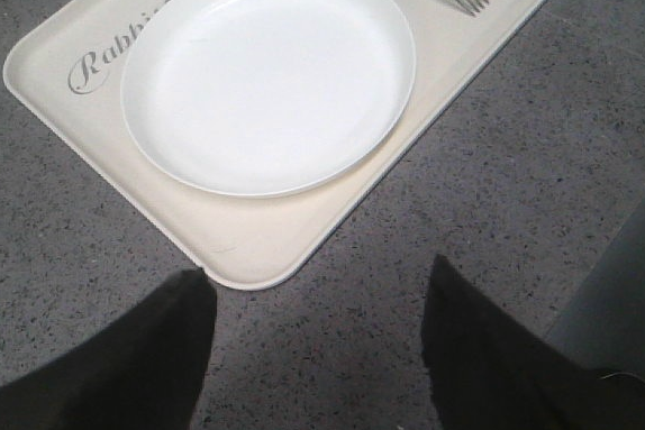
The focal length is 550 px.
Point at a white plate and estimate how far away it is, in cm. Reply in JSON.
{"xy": [271, 74], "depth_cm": 36.1}
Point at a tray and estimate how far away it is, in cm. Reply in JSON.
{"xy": [62, 69], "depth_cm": 39.0}
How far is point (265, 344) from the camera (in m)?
0.28
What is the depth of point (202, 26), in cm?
38.6
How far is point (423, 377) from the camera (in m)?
0.27
